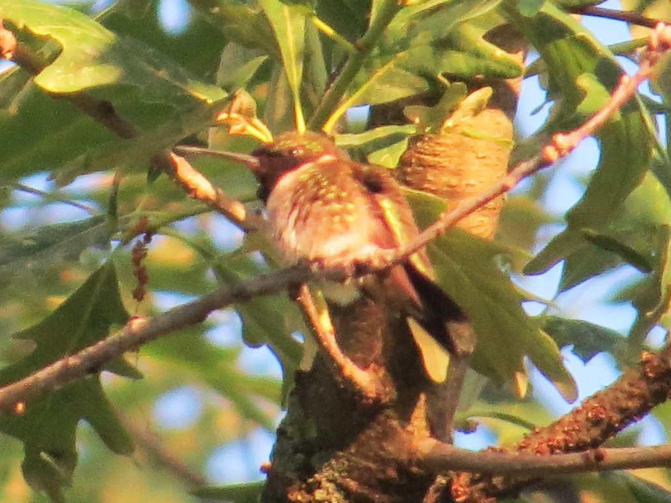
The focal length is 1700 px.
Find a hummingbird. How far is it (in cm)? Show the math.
Location: (357, 234)
Edges: (269, 142), (467, 353)
Size in the image = sqrt((467 - 269)**2 + (353 - 142)**2) = 289 px
Physical size ~ 6.6 cm
Depth = focal length * physical size / size in the image = 1700 * 6.6 / 289 = 38.8 cm
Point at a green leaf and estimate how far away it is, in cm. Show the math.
Location: (490, 303)
Edges: (410, 190), (568, 399)
Size in the image = sqrt((568 - 410)**2 + (399 - 190)**2) = 262 px
Physical size ~ 6.1 cm
Depth = focal length * physical size / size in the image = 1700 * 6.1 / 262 = 39.6 cm
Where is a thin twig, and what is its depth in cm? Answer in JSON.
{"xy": [548, 152], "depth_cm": 30.2}
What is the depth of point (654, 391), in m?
0.352
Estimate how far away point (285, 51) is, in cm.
39.2
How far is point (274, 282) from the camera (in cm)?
33.2
